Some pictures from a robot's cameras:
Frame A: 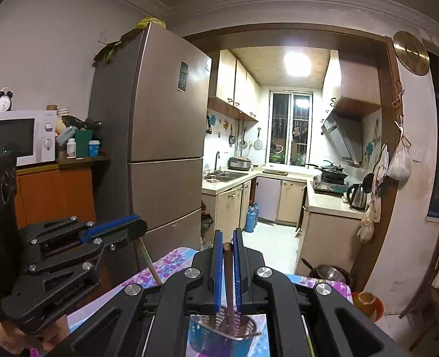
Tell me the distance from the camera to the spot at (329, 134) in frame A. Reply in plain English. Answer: 2.35 m, roughly.
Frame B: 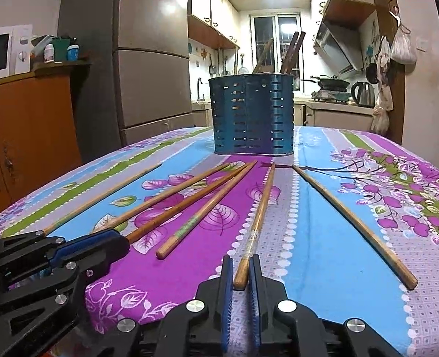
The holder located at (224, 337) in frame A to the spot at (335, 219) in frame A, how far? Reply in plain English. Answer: Close to 1.34 m.
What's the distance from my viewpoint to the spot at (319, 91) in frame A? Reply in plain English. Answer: Roughly 2.79 m.
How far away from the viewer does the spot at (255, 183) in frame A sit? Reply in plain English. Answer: Somewhere near 3.01 m.
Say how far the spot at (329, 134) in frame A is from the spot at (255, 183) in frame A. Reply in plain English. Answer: Approximately 1.35 m.
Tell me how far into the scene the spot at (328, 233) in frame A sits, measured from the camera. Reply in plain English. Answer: Roughly 1.33 m.
